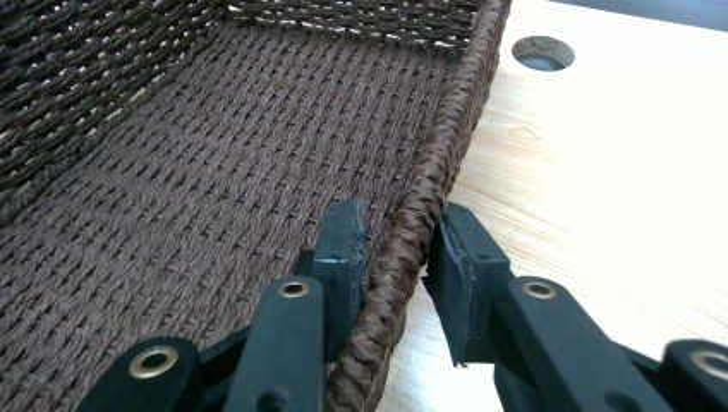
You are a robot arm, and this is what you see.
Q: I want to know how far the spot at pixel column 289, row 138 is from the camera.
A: Around 24.9 cm
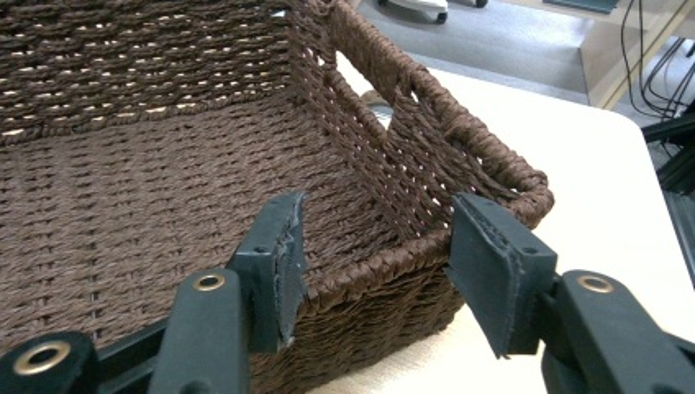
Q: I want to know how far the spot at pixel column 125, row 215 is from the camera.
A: Around 24.4 cm
